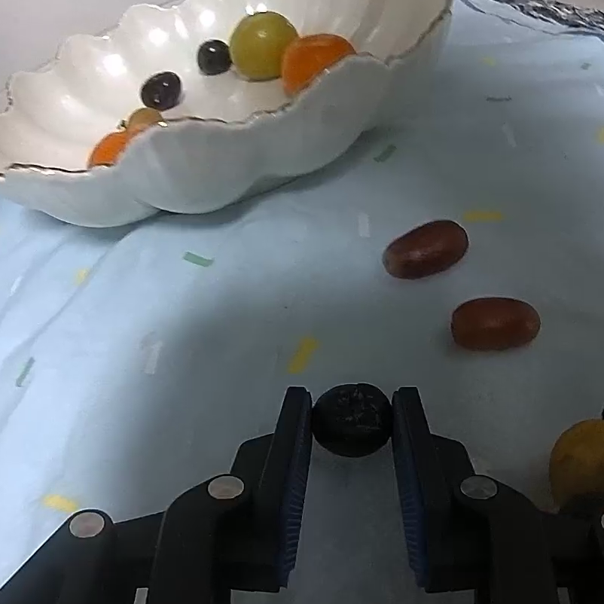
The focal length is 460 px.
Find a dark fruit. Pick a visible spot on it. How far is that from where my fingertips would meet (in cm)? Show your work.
Where the fingertips would meet: pixel (349, 404), depth ≈ 13.1 cm
Dark fruit: pixel (352, 418), depth ≈ 12.0 cm
Ahead = object depth − fingertip depth = 12.0 − 13.1 = -1.1 cm
Right of the fingertips ≈ 0.1 cm
Down from the fingertips ≈ 0.1 cm
Distance = √(ahead² + right² + down²) = √((-1.1)² + 0.1² + 0.1²) = 1.1 cm
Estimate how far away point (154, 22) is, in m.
0.31
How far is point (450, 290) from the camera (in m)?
0.17
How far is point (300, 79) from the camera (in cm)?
23.8
